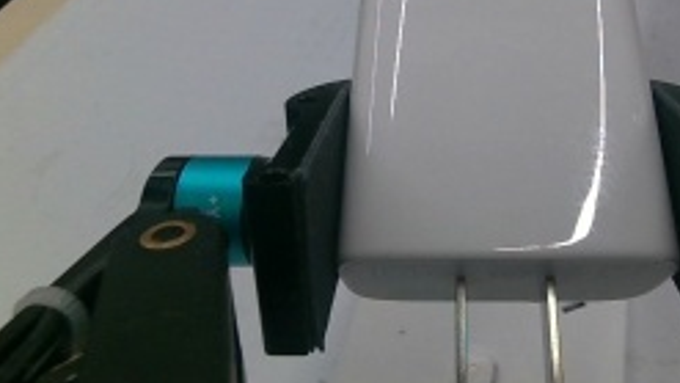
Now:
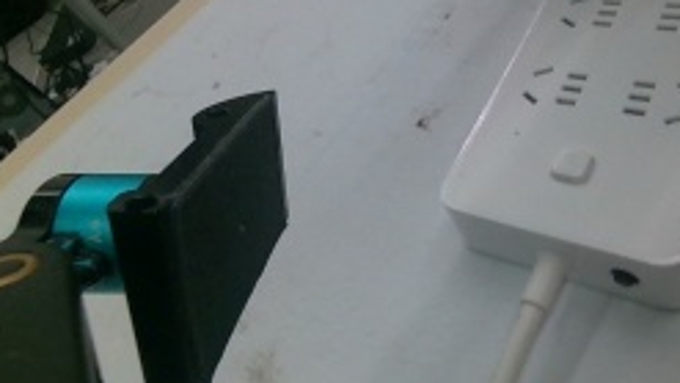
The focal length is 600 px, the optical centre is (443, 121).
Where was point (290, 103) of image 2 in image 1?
hidden
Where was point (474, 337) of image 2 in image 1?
out of view
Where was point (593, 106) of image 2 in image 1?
hidden
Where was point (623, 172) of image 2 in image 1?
out of view
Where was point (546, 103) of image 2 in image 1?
hidden
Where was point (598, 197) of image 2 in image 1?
out of view
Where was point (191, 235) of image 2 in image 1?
on the gripper
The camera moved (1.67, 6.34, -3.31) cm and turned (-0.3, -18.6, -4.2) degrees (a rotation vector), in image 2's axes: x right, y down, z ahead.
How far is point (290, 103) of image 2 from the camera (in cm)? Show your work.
In image 1: hidden, so can't triangulate
Estimated depth: about 32.7 cm
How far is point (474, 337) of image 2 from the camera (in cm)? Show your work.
In image 1: out of view, so can't triangulate
Estimated depth: about 20.6 cm
